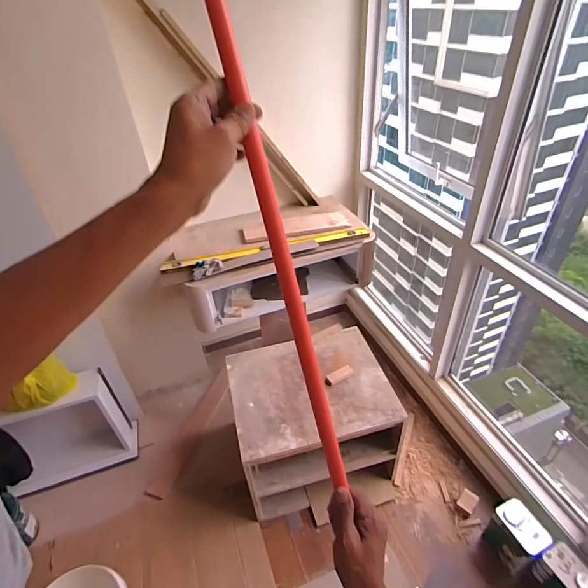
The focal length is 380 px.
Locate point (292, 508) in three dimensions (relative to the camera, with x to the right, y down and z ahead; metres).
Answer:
(-0.007, 0.928, 1.655)

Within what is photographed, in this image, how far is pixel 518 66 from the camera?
1045 millimetres

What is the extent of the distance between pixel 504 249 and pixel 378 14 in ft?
3.609

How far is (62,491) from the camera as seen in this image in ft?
5.763

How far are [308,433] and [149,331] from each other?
3.603 feet

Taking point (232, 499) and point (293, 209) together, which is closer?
point (232, 499)

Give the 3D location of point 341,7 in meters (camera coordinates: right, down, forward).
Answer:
(0.201, -1.216, 1.620)

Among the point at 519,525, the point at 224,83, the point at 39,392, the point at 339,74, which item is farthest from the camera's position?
the point at 339,74

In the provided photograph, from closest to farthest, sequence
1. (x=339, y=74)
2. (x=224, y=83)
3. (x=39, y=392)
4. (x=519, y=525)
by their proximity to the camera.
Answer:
(x=224, y=83) < (x=519, y=525) < (x=39, y=392) < (x=339, y=74)

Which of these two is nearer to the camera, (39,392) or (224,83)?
(224,83)

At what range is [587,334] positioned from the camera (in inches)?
43.88

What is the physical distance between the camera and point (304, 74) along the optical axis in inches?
72.34

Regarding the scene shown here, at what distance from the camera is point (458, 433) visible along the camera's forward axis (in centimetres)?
175.3

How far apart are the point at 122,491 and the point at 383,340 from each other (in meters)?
1.522

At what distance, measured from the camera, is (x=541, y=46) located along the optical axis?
102.2 centimetres

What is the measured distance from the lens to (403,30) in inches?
63.72

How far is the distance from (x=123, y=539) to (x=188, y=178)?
1.834m

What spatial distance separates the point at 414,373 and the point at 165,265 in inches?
52.72

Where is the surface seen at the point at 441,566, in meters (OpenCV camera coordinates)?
(0.564, 1.041, 1.462)

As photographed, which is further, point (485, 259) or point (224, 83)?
point (485, 259)

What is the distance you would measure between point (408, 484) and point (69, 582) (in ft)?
4.369

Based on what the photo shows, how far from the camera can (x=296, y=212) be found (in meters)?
2.003

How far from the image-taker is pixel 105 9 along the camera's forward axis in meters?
1.234
